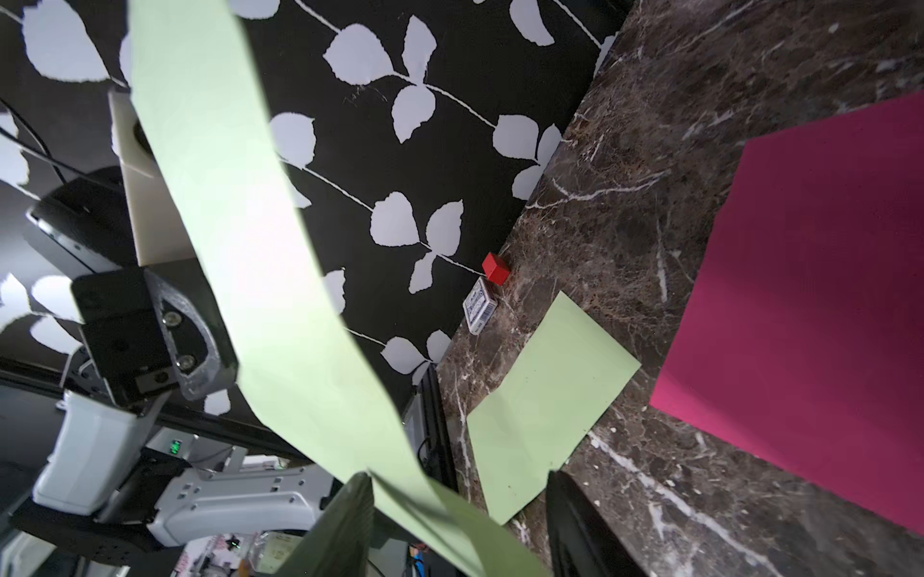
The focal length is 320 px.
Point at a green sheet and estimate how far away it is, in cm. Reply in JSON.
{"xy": [531, 421], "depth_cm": 35.2}
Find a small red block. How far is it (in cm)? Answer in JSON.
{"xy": [495, 267], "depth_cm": 53.4}
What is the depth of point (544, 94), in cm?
58.1
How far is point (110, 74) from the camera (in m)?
0.470
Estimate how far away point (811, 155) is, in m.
0.214
